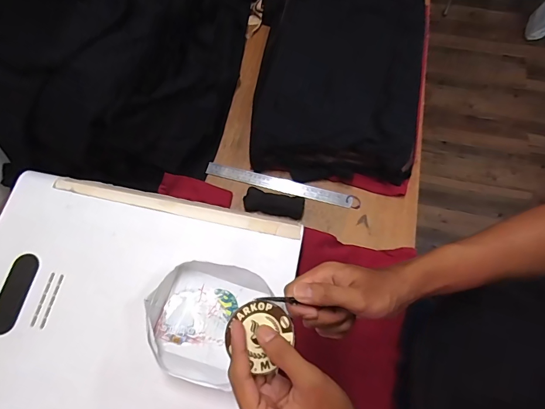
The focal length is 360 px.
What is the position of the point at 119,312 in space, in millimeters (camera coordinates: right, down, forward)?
(-230, 163, 549)

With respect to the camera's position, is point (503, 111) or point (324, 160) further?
point (503, 111)

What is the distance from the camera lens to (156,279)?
1.853ft

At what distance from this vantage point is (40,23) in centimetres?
59.4

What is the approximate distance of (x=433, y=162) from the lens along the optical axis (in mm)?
1687

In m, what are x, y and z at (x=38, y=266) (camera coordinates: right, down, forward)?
(-0.374, 0.099, 0.581)

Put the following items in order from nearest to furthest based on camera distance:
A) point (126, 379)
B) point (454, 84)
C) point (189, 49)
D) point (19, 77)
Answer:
1. point (126, 379)
2. point (19, 77)
3. point (189, 49)
4. point (454, 84)

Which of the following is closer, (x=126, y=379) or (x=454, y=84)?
(x=126, y=379)

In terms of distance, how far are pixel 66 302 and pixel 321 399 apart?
442mm

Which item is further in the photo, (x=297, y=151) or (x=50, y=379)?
(x=297, y=151)

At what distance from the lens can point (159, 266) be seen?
22.52 inches

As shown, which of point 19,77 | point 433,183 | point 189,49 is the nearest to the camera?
point 19,77

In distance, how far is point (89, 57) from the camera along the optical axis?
0.58 meters

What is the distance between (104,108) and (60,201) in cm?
17.4

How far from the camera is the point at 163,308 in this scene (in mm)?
543

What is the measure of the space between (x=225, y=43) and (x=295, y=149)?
0.34 m

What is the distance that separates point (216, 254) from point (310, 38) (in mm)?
610

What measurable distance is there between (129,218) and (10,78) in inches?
11.30

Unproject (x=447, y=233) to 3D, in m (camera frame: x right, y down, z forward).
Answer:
(0.762, 0.126, 1.586)

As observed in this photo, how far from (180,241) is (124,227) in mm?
98

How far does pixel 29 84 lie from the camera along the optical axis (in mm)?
587

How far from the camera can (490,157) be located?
1.70m

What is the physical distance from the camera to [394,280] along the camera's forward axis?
1.223ft
